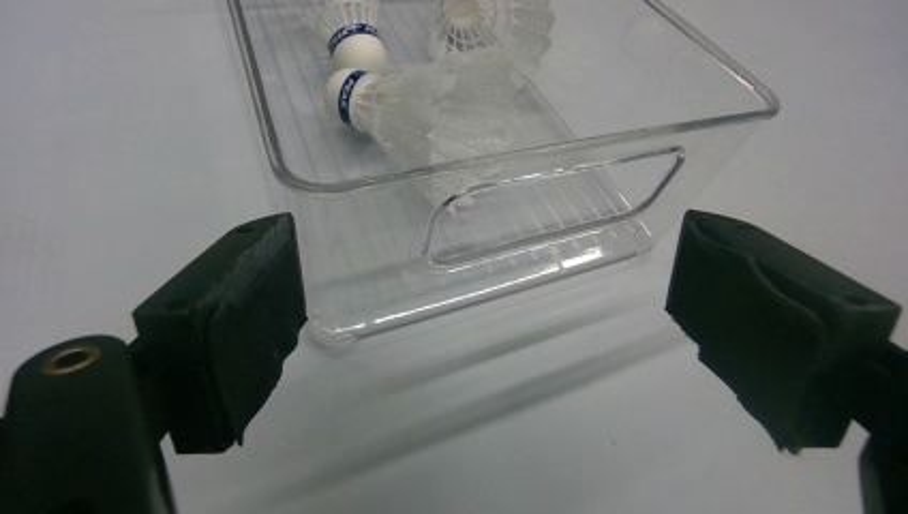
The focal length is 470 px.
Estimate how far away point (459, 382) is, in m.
0.155
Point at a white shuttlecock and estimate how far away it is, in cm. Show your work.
Pixel: (474, 24)
Edge pixels: (431, 38), (549, 38)
Span in the image = 549 - 431 = 118 px
Real span ≈ 6.3 cm
Distance = focal length × real span / span in the image = 470 × 6.3 / 118 = 25.1 cm
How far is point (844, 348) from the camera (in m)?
0.067
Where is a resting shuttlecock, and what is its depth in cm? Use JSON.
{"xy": [433, 110], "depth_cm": 15.5}
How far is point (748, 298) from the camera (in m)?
0.079
